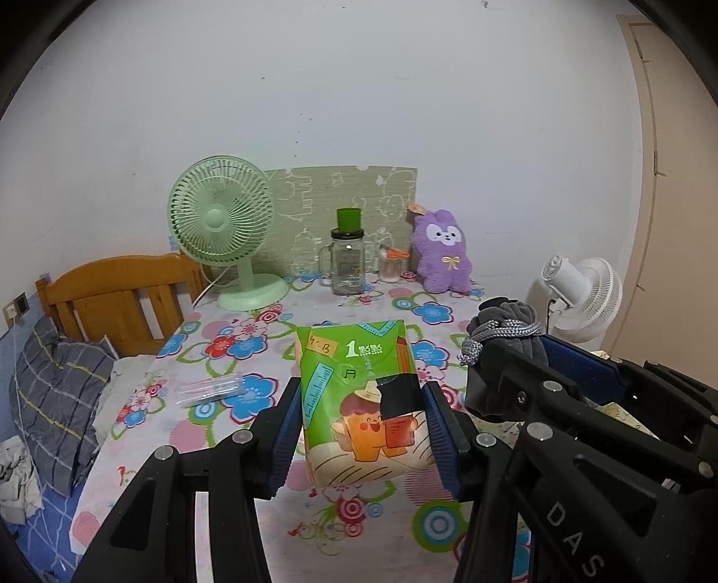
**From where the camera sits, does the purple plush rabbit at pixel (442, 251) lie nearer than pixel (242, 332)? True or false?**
false

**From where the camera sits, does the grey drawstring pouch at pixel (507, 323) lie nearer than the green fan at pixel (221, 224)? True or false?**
true

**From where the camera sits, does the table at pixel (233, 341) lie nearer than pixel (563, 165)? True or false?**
true

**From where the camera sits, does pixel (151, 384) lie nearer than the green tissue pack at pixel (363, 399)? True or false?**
false

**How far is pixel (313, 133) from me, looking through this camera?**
55.8cm

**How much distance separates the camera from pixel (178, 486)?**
5.2cm

